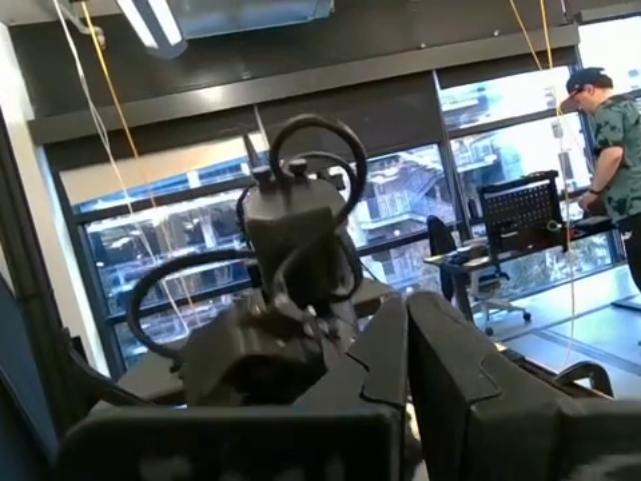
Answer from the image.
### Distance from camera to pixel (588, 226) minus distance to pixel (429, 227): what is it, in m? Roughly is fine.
-1.1 m

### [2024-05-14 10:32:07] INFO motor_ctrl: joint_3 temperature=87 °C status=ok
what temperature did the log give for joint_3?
it logged 87 °C for joint_3.

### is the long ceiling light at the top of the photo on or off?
it looks like it's on.

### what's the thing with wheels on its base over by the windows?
an office chair

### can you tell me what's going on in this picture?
a tilted view past a black gripper and some dark robotic equipment with looping cables, with someone standing at a desk near big windows in the background.

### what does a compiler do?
translates source code into machine code or another lower-level form

